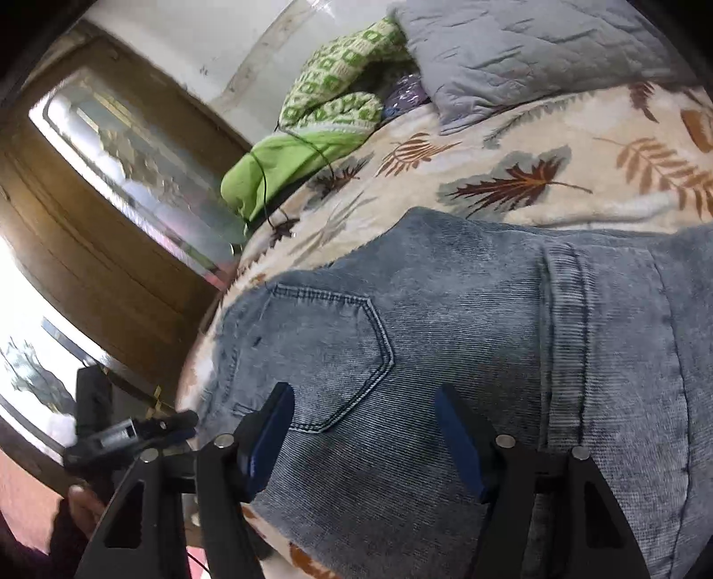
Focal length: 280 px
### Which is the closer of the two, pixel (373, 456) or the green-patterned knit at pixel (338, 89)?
pixel (373, 456)

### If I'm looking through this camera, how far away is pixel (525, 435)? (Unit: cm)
9.0 centimetres

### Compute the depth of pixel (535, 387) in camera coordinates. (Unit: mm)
98 millimetres

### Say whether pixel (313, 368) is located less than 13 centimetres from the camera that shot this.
nope

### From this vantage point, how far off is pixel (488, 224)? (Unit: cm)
16.7 centimetres

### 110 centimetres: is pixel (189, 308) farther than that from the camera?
nope

